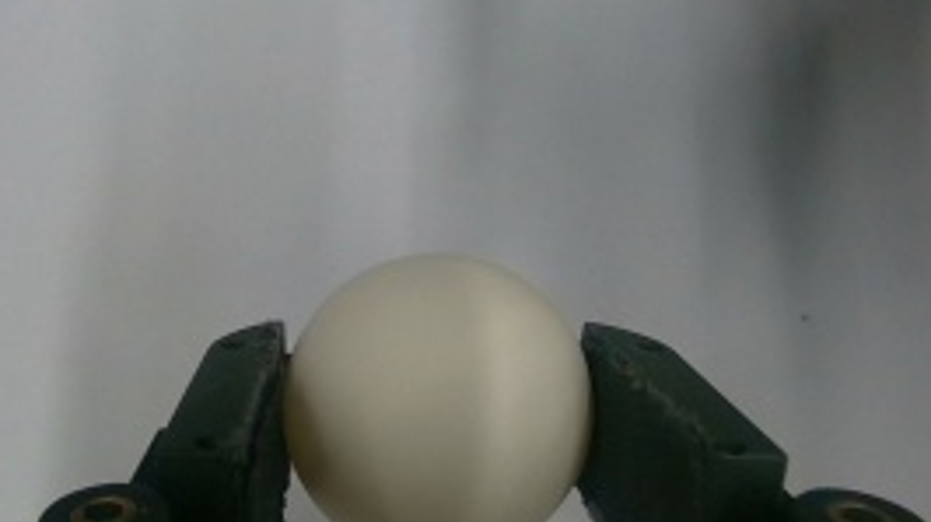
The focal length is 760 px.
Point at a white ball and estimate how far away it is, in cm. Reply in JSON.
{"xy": [435, 387], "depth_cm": 7.6}
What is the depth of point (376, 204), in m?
0.205
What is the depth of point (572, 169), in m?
0.196
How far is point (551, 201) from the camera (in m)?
0.195
